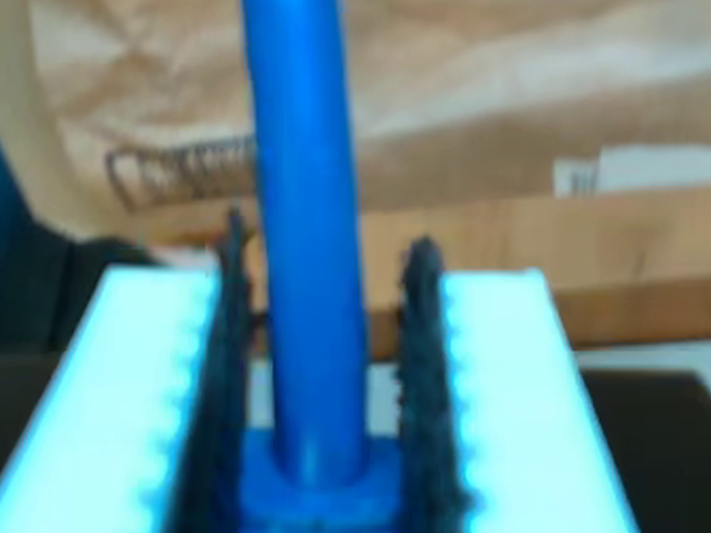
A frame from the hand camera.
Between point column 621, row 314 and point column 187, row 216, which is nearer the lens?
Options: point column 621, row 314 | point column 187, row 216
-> point column 187, row 216
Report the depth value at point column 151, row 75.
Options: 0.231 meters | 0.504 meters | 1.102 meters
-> 0.504 meters
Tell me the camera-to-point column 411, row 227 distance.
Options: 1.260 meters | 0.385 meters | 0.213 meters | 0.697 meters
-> 0.697 meters
